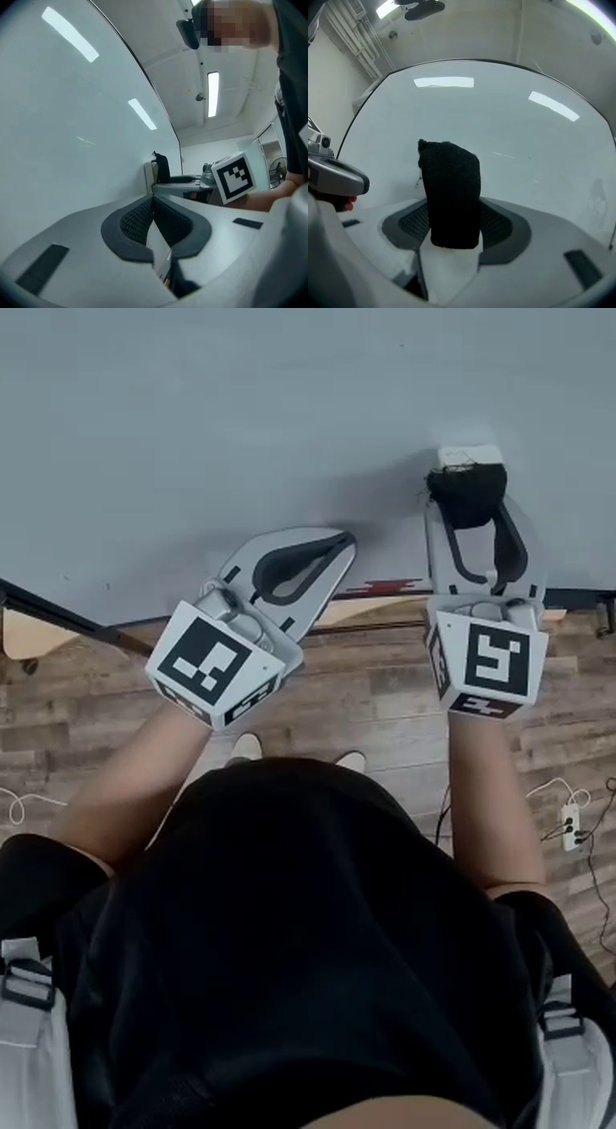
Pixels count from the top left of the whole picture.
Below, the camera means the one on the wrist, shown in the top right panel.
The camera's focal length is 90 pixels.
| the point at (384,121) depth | 1211mm |
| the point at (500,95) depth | 1132mm |
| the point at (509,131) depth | 994mm |
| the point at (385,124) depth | 1188mm |
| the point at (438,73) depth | 1411mm |
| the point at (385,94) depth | 1450mm |
